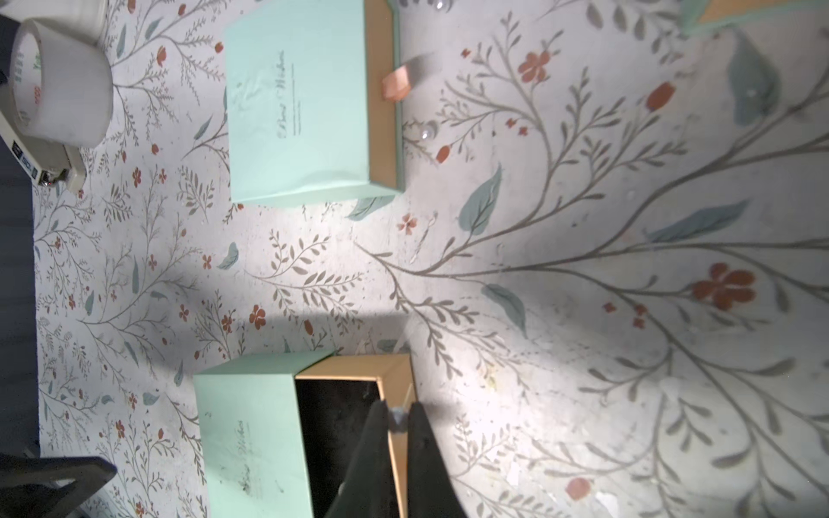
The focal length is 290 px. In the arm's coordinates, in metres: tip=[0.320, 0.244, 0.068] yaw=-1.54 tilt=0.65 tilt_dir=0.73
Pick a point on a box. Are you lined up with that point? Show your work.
Box: pixel (315, 137)
Going straight down, the gripper lands at: (403, 420)
Offset right in the image: about -0.055 m
Offset up in the image: about 0.103 m
Image right, in the arm's axes = (cos(yaw), sin(yaw)) = (cos(-1.54), sin(-1.54)) = (0.031, -1.000)
Image up, in the arm's axes = (-sin(yaw), cos(yaw)) = (1.000, 0.031)
Move = offset right * image right + offset up * image up = -0.055 * (0.031, -1.000) + 0.103 * (1.000, 0.031) = (0.101, 0.058) m
Goal = tip + move = (0.320, 0.244) + (0.101, 0.058) = (0.421, 0.302) m
Length of the move = sqrt(0.101^2 + 0.058^2) = 0.116 m
Lined up (within 0.02 m)? 0.116 >= 0.02, so no
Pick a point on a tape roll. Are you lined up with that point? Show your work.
Tape roll: pixel (61, 74)
Going straight down, the gripper lands at: (403, 420)
Offset right in the image: about -0.346 m
Offset up in the image: about 0.203 m
Image right, in the arm's axes = (cos(yaw), sin(yaw)) = (cos(-1.54), sin(-1.54)) = (0.031, -1.000)
Image up, in the arm's axes = (-sin(yaw), cos(yaw)) = (1.000, 0.031)
Move = offset right * image right + offset up * image up = -0.346 * (0.031, -1.000) + 0.203 * (1.000, 0.031) = (0.192, 0.352) m
Goal = tip + move = (0.320, 0.244) + (0.192, 0.352) = (0.512, 0.596) m
Length of the move = sqrt(0.192^2 + 0.352^2) = 0.401 m
Lined up (within 0.02 m)? 0.401 >= 0.02, so no
